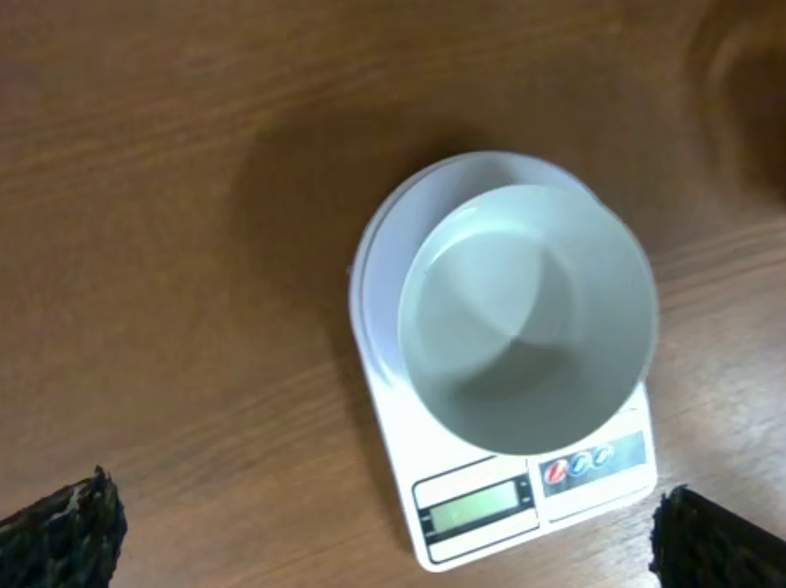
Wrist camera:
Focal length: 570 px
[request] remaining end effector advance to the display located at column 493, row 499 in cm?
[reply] Approximately 17.3 centimeters
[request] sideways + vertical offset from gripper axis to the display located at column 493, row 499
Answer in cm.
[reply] Right 5.4 centimeters / down 16.5 centimeters
